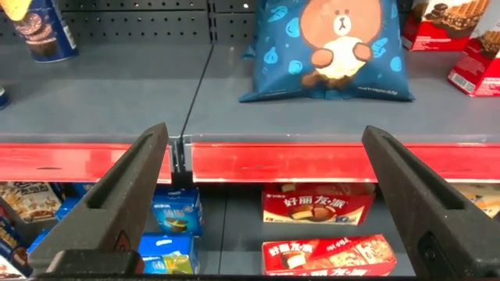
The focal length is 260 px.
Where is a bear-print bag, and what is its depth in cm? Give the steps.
Position in the image: (329, 51)
Edges: (255, 51), (401, 50)
Size in the image = √((401 − 255)² + (51 − 50)²) = 146 px
Real size ≈ 16.8 cm
Distance from the camera = focal length × real size / size in the image = 260 × 16.8 / 146 = 29.9 cm
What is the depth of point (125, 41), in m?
0.500
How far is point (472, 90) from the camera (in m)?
0.330
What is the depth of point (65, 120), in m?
0.288
